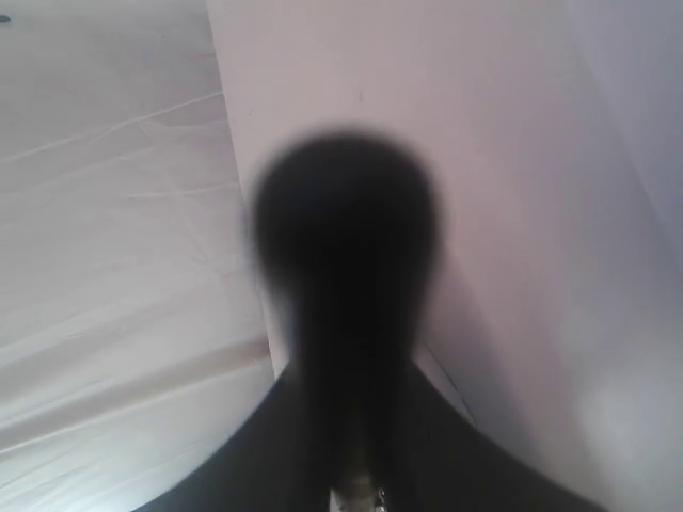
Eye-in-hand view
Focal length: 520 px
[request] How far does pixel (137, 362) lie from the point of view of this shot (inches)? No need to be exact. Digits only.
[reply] 33
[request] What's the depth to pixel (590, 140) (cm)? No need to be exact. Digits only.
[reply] 10
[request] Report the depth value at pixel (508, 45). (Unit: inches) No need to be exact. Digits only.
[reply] 4
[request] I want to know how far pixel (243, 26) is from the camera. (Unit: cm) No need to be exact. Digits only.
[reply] 32
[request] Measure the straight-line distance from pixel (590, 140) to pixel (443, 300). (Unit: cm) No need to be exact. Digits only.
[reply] 10
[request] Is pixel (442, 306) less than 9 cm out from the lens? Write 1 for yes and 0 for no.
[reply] 0
